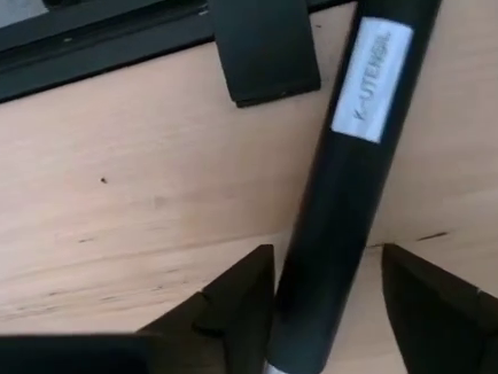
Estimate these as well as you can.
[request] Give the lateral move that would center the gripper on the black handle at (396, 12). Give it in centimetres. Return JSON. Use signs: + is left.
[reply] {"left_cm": -1.5}
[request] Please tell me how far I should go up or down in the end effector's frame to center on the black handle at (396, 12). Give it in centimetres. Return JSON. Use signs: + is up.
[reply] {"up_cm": 6.8}
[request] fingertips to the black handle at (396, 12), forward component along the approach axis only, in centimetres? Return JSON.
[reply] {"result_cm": 0.6}
